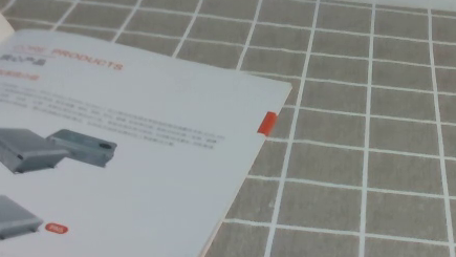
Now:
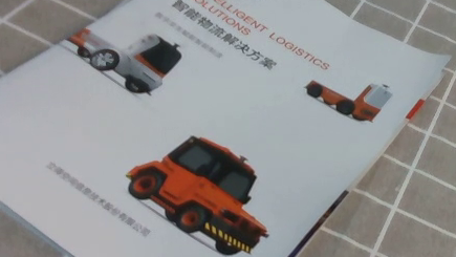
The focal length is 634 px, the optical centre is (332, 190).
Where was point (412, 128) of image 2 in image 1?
[271, 141]
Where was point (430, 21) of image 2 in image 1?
[261, 40]
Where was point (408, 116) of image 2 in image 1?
[261, 131]
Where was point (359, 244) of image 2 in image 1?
out of view
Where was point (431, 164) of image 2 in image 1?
[302, 169]
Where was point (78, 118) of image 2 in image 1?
out of view
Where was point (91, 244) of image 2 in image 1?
out of view
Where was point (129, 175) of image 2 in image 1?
out of view
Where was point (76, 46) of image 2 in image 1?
out of view
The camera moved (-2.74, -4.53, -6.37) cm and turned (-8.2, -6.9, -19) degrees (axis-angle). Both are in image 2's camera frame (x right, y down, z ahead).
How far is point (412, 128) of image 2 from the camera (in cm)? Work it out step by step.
Match in image 1: (271, 141)
Lens distortion: small
Without the rotation = (271, 141) rotated by (8.2, 6.9, 19) degrees = (381, 45)
Parallax in y = 45 - 128 = -83 px
Pixels from centre = 45 - 190 = -145 px
Depth = (focal length * move down - pixels from centre * move ahead) / parallax = (634 * (-4.53) - (-145) * (-6.37)) / (-83) = (-2872.02 - 923.65) / (-83) = -3795.67 / (-83) = 45.7 cm
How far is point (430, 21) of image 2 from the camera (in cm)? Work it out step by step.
Match in image 1: (261, 40)
Lens distortion: small
Without the rotation = (261, 40) rotated by (8.2, 6.9, 19) degrees = (405, -61)
Parallax in y = -61 - 21 = -82 px
Pixels from centre = -61 - 190 = -251 px
Depth = (focal length * move down - pixels from centre * move ahead) / parallax = (634 * (-4.53) - (-251) * (-6.37)) / (-82) = (-2872.02 - 1598.87) / (-82) = -4470.89 / (-82) = 54.5 cm
